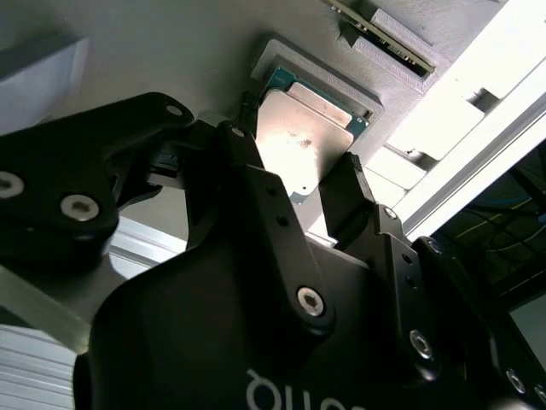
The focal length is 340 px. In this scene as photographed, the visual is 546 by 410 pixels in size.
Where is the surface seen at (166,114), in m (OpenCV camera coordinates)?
(-0.032, -0.028, 0.105)

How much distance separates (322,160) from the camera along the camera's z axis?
0.158 meters

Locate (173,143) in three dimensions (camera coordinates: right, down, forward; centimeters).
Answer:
(-3.0, -1.9, 10.5)

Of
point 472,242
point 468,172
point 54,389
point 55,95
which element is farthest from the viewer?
point 472,242

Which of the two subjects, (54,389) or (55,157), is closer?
(55,157)

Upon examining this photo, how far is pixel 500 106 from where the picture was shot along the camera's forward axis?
0.163m

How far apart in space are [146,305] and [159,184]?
2.40 inches

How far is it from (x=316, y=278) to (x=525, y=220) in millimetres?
1512

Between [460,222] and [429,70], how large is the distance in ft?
4.297

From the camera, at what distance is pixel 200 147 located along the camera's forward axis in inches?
4.34

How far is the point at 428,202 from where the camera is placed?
0.201 metres

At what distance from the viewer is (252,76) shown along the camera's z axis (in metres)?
0.139

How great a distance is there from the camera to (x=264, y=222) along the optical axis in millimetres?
81

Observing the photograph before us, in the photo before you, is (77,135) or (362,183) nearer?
(77,135)

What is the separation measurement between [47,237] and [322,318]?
5.3 cm

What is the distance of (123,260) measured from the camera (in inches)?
9.40

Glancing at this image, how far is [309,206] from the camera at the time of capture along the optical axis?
7.67 inches

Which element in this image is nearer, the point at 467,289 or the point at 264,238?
the point at 264,238

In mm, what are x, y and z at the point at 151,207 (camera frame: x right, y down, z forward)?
(-71, 2, 201)

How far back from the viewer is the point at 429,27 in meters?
0.136

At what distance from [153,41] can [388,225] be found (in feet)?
0.400

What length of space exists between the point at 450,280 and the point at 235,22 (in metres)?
0.125

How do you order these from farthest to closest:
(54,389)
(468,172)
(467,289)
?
(54,389) > (468,172) > (467,289)
